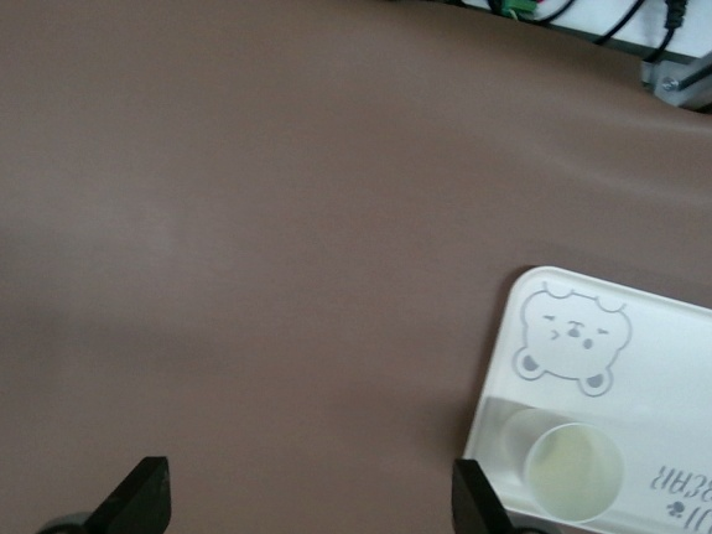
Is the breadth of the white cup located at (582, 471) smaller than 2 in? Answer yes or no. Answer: no
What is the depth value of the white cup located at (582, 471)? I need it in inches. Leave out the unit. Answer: 15.5
